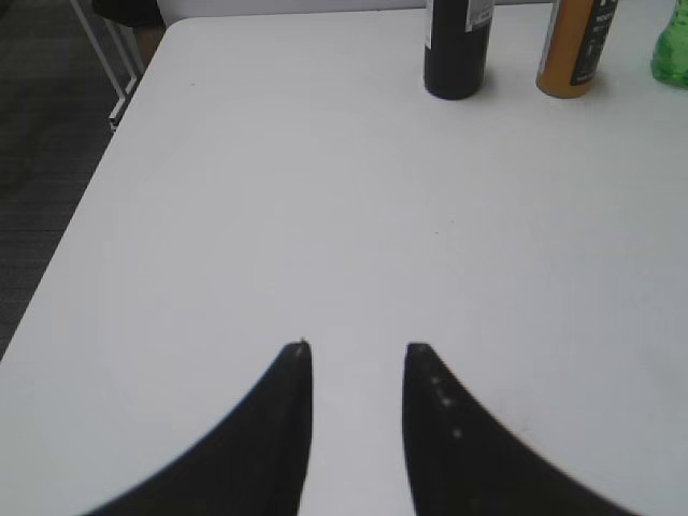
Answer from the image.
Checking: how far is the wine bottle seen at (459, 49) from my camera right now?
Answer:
It's 48.4 cm away.
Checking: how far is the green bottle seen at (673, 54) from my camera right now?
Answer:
It's 49.8 cm away.
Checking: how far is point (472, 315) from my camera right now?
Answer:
It's 36.6 cm away.
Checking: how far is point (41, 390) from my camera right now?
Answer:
It's 35.3 cm away.
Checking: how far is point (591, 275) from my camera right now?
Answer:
It's 38.0 cm away.
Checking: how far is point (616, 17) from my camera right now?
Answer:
It's 59.8 cm away.
